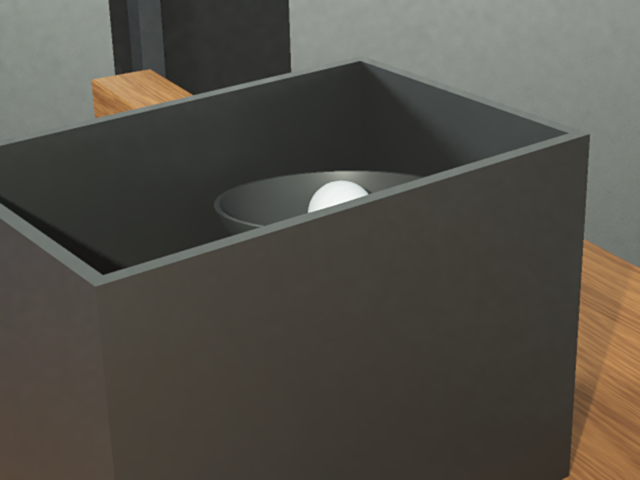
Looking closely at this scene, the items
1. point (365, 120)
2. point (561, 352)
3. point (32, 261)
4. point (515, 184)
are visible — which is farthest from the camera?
point (365, 120)

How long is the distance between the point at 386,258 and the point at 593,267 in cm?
46.2

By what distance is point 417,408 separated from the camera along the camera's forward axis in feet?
2.34

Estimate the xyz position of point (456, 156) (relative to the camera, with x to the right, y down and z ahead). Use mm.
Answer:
(83, -51, 813)

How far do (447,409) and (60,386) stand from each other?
0.708 ft

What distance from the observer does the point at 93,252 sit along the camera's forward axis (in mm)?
791

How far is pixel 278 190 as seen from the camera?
82.6cm

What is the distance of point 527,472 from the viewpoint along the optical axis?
79.0 centimetres

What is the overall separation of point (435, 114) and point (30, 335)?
29.7cm

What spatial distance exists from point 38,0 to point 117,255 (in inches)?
157.03

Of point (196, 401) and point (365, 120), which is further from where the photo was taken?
point (365, 120)

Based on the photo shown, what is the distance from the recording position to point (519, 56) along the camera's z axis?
3852mm

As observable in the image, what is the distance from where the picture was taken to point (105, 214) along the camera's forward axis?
0.79m

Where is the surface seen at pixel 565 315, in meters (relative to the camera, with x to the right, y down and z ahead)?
(0.140, 0.043, 0.765)

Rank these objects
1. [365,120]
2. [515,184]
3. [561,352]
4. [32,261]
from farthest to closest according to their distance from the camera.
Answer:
[365,120]
[561,352]
[515,184]
[32,261]

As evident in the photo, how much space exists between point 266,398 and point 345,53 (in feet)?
10.95

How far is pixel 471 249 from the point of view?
70.0 cm

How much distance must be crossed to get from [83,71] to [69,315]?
3.31 metres

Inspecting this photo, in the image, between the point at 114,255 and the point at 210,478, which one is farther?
the point at 114,255

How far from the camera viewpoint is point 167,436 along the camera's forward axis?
61.7 centimetres

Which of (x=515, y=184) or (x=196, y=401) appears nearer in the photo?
(x=196, y=401)

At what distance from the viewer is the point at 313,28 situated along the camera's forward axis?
13.739 feet

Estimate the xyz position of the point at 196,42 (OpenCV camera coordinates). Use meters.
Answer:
(-0.275, -0.440, 2.993)
